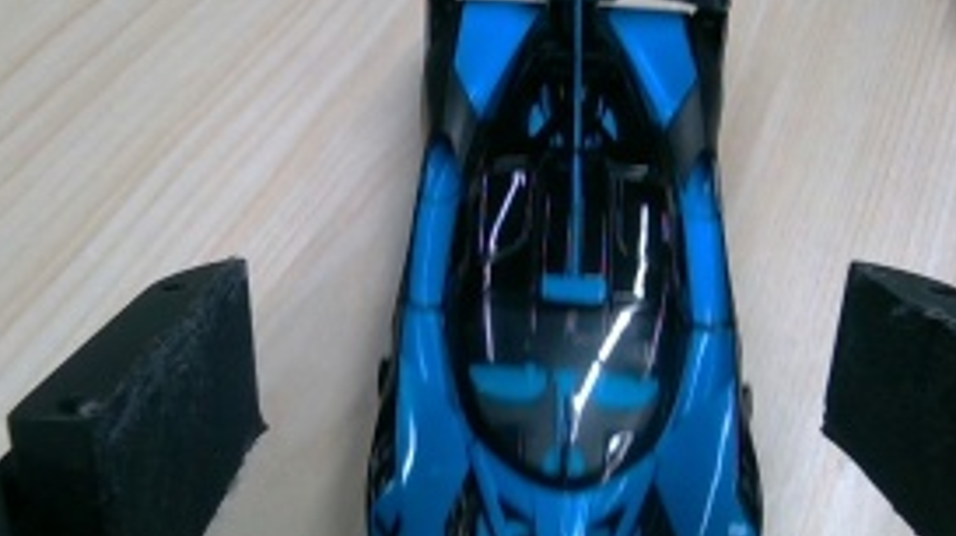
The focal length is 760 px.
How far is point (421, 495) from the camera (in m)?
0.128
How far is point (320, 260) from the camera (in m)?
0.175
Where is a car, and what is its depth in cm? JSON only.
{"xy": [565, 471], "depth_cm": 13.0}
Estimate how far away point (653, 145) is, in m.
0.158
